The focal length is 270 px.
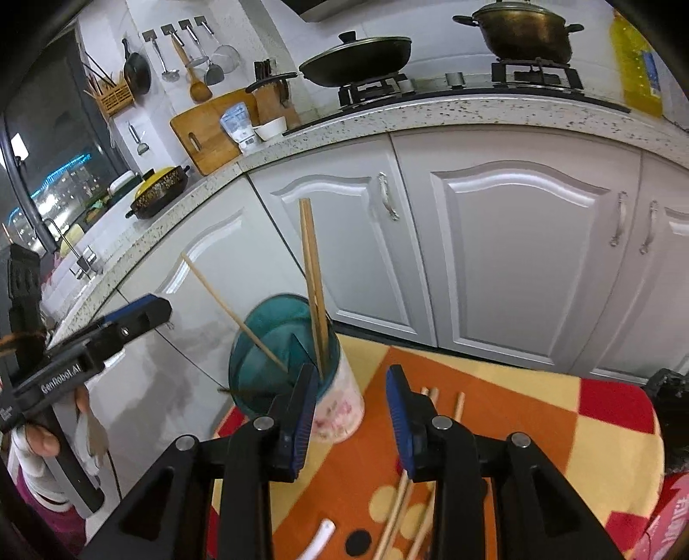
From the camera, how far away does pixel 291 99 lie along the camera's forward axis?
80.6 cm

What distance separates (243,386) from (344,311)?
2.476 ft

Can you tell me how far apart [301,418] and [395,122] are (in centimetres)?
43.3

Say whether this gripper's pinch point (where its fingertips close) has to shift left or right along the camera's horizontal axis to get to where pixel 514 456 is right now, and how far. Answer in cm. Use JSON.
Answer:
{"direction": "right", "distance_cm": 5.1}

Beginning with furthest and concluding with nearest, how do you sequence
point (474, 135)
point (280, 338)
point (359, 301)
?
point (359, 301) → point (474, 135) → point (280, 338)

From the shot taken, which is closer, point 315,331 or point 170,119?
point 315,331

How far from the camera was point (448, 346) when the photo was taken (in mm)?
798

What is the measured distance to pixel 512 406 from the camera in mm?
237

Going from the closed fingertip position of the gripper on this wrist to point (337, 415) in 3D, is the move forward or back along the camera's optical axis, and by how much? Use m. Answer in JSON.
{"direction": "forward", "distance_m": 0.107}

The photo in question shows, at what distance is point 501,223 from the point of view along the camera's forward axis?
0.408 m

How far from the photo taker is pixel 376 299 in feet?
2.673

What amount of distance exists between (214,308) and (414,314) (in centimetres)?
57.4

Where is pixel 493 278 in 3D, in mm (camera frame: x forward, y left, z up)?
(511, -317, 58)

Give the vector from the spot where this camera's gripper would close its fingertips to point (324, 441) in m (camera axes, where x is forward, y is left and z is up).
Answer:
(0.144, 0.027, -0.118)

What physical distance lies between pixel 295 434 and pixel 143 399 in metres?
0.715

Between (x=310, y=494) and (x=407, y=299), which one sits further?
(x=407, y=299)

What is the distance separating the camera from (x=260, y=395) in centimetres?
24.8

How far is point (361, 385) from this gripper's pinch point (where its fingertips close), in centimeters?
21.3

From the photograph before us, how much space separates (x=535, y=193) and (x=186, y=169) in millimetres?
1123

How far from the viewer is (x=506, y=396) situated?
0.248m

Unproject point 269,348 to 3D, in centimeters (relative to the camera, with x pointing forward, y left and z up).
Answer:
(28.6, 8.7, -4.8)

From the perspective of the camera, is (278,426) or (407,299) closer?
(278,426)

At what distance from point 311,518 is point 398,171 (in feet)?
1.815

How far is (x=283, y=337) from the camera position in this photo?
28.9cm

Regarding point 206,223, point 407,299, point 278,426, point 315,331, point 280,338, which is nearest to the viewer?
point 278,426

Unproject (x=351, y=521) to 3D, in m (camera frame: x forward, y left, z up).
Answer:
(0.212, -0.005, -0.229)

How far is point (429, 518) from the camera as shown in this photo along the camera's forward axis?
0.190 m
